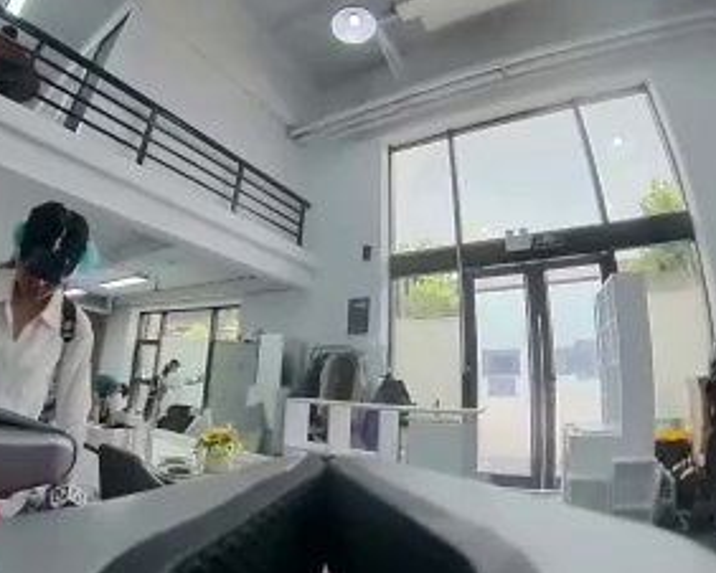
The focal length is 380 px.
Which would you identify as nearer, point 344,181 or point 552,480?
point 552,480

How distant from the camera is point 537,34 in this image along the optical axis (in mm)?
3470

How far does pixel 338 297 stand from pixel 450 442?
6.839 feet

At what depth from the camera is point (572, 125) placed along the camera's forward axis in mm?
3707

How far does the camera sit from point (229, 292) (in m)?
4.751

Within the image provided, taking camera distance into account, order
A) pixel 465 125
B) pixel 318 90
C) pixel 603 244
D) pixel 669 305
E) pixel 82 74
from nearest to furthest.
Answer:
pixel 82 74
pixel 669 305
pixel 603 244
pixel 465 125
pixel 318 90

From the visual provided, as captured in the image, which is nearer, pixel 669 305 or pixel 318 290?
pixel 669 305

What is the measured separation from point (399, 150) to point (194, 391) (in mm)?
4052

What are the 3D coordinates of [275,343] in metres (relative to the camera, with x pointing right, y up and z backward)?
(-0.898, -0.635, -4.121)

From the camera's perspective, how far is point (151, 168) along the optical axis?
277.3cm

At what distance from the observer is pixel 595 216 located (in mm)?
3437

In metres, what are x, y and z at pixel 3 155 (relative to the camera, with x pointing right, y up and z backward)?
(-2.348, 0.834, -1.852)

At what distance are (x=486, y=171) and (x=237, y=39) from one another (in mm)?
3191

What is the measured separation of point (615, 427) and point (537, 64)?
3.463 meters

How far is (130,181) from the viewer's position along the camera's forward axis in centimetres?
259.3

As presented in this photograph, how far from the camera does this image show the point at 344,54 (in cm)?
433.4

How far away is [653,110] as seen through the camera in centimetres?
319.4

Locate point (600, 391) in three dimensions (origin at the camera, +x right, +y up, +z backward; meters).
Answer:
(2.194, -0.975, -3.160)

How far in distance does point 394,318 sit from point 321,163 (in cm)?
221.5

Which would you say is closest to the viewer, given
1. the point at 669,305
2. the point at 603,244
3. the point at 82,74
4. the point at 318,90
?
the point at 82,74

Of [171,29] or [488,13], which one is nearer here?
[171,29]

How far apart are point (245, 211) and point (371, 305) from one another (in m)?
1.669

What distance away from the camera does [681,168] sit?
290.4cm
